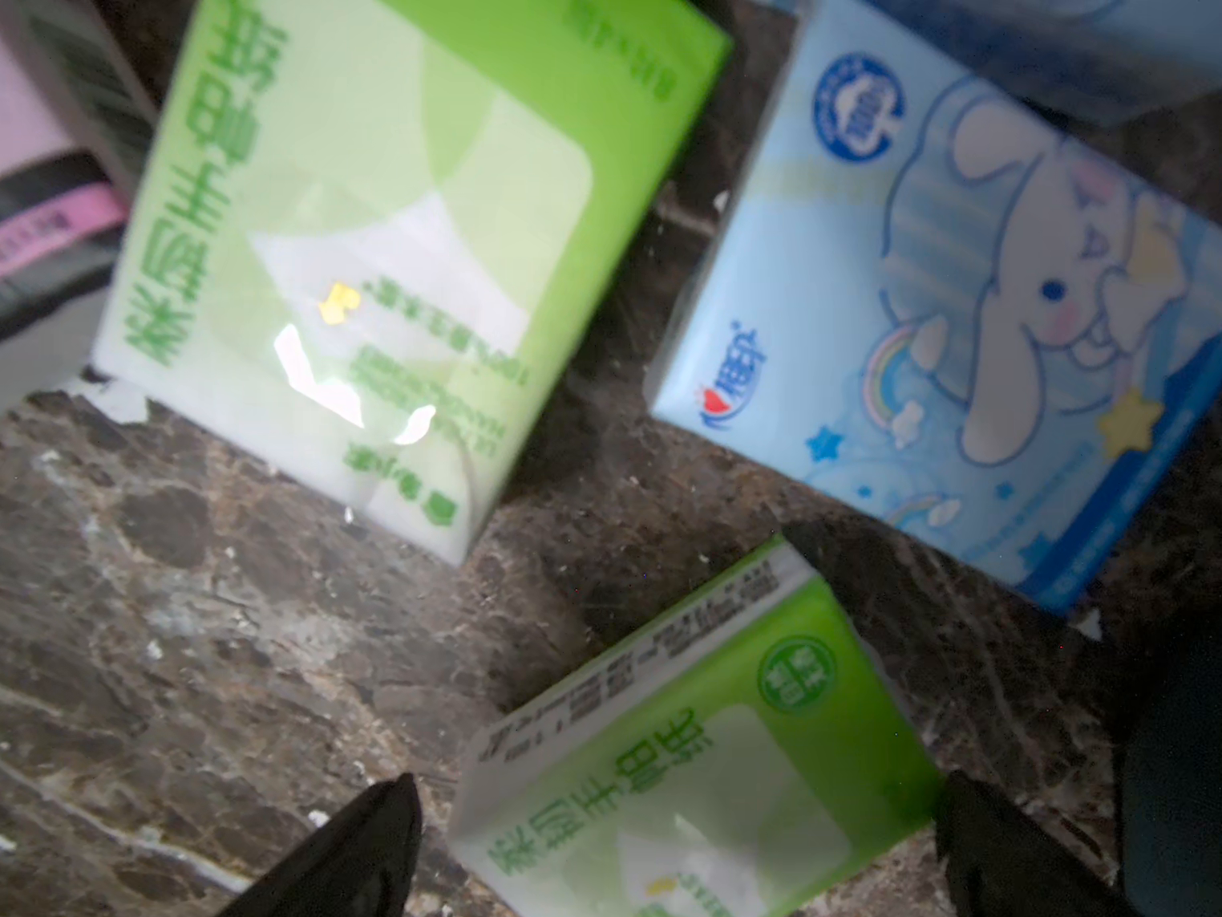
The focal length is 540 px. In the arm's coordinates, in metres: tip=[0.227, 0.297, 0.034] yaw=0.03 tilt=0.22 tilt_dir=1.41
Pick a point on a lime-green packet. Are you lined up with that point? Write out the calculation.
Lime-green packet: pixel (719, 767)
Going straight down, the gripper lands at: (675, 800)
Offset right in the image ≈ 0.006 m
Offset up in the image ≈ 0.013 m
Image right, in the arm's axes = (cos(yaw), sin(yaw)) = (cos(0.03), sin(0.03)) = (1.000, 0.030)
Image up, in the arm's axes = (-sin(yaw), cos(yaw)) = (-0.030, 1.000)
Move = offset right × image right + offset up × image up = 0.006 × (1.000, 0.030) + 0.013 × (-0.030, 1.000) = (0.006, 0.013) m
Goal = tip + move = (0.227, 0.297) + (0.006, 0.013) = (0.233, 0.310) m
Length of the move = √(0.006² + 0.013²) = 0.014 m
Lined up (within 0.02 m)? 0.014 < 0.02, so yes
